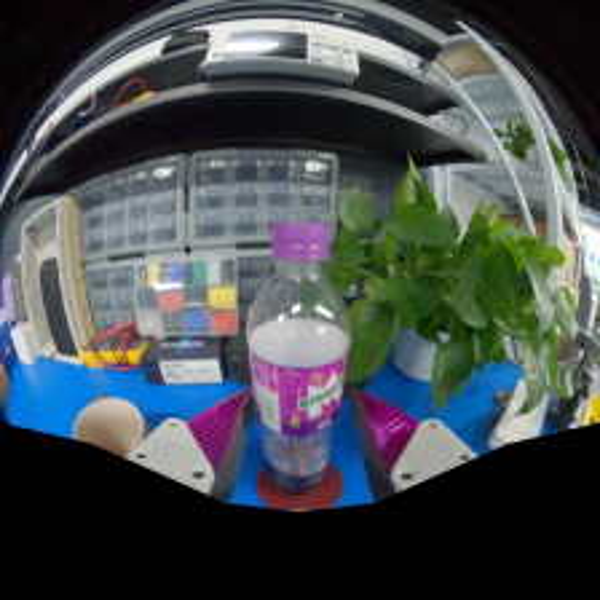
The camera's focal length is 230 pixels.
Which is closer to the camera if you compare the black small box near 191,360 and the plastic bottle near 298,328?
The plastic bottle, I think.
